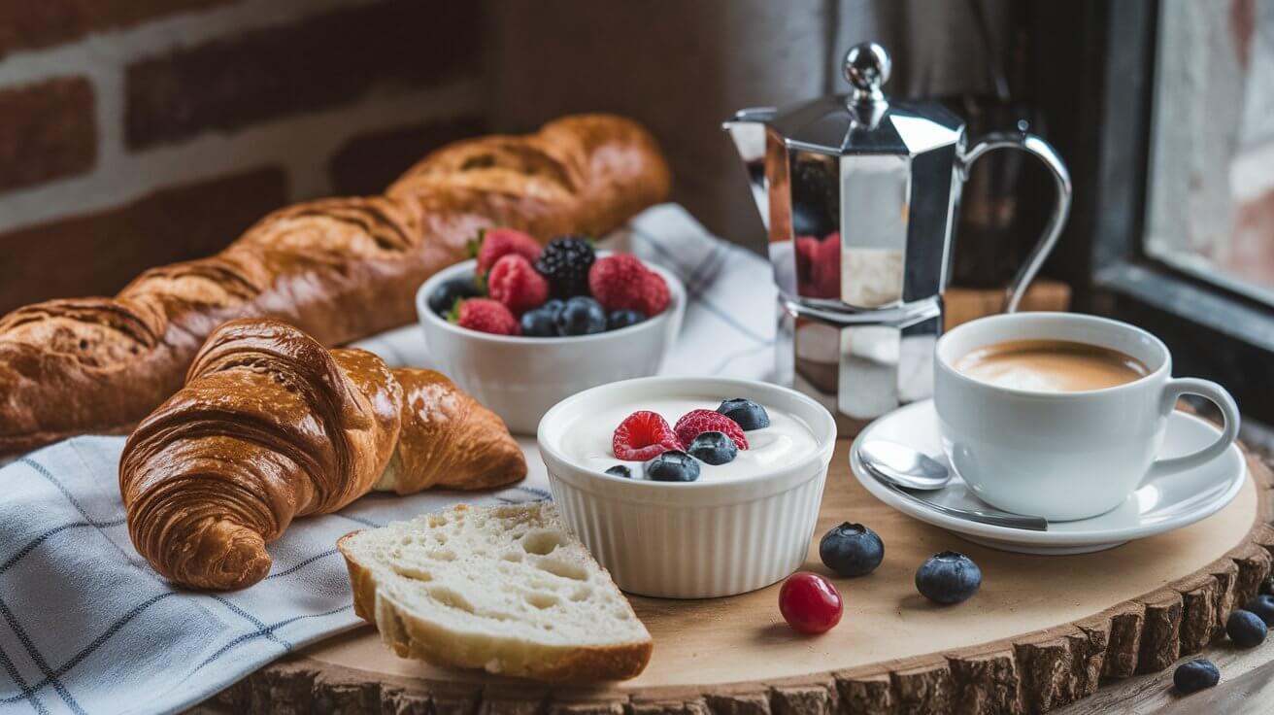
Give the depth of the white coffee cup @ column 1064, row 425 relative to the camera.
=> About 0.759 meters
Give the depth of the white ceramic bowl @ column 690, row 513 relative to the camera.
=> About 0.743 meters
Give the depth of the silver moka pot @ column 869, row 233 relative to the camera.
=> About 0.862 meters
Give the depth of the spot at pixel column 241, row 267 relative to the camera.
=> About 0.956 meters
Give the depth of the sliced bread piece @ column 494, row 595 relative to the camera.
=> About 0.726 meters
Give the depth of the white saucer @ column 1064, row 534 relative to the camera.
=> About 0.755 meters
